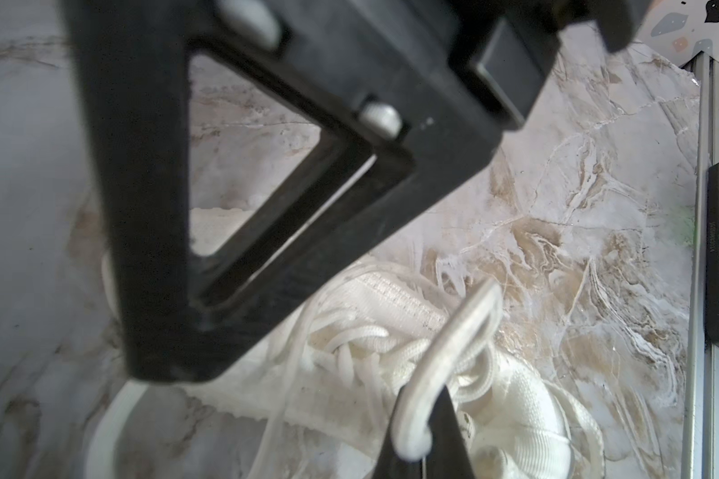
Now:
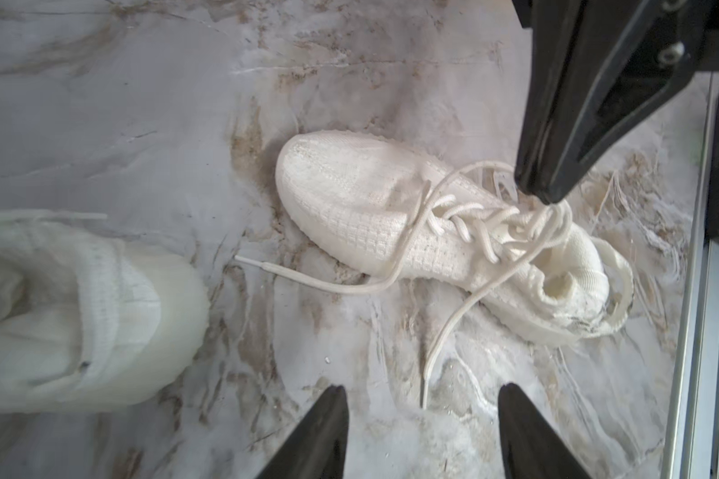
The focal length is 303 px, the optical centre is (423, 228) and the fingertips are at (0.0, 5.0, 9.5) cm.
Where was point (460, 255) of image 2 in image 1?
[350, 403]
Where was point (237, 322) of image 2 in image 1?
out of view
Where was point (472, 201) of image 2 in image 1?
[378, 319]
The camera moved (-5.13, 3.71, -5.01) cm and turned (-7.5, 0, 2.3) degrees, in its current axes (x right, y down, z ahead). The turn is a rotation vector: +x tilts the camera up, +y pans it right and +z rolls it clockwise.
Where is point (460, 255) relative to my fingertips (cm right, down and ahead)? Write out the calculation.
Same point in image 1: (350, 403)
Lens distortion: small
Corrected for the turn = (350, 403) rotated by (7.5, 0, -2.3) degrees = (360, 356)
Shift in y = 356 - 255 = 101 px
Pixels from centre = 356 - 228 = 128 px
Depth = (focal length × move down - pixels from centre × move ahead) / shift = (303 × 3.71 - 128 × (-5.01)) / 101 = (1124.13 - (-641.28)) / 101 = 1765.41 / 101 = 17.5 cm
Right of the camera ≈ 2.1 cm
Down from the camera ≈ 1.4 cm
Offset = (right, down, depth) - fingertips = (2.1, 1.4, 17.5) - (0.0, 5.0, 9.5) = (2.1, -3.6, 8.0) cm
Between the fingers? no
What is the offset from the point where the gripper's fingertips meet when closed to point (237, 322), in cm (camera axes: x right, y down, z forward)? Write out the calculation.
Same point in image 1: out of view, so can't triangulate
Depth ≈ 18.1 cm
Right of the camera ≈ -11.1 cm
Down from the camera ≈ 5.2 cm
Offset = (right, down, depth) - fingertips = (-11.1, 5.2, 18.1) - (0.0, 5.0, 9.5) = (-11.1, 0.2, 8.6) cm
Between the fingers? no
